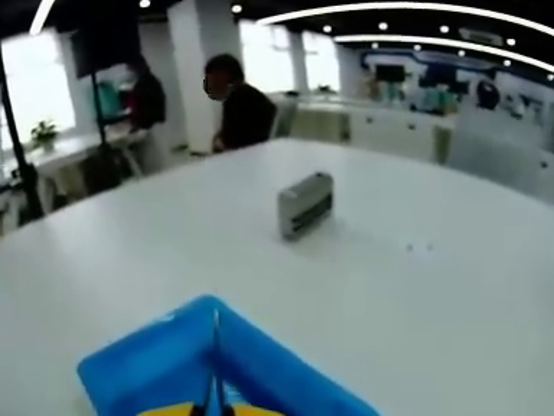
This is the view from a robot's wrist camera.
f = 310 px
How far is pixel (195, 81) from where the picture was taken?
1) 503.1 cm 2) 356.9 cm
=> 2
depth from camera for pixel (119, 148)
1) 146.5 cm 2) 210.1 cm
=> 2
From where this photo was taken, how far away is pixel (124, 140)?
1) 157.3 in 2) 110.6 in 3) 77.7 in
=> 3
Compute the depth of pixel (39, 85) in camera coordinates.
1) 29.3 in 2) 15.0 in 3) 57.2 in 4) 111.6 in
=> 4
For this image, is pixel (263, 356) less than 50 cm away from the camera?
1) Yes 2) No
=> 1
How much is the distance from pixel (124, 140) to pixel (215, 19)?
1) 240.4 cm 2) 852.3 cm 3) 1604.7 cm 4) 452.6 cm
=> 1
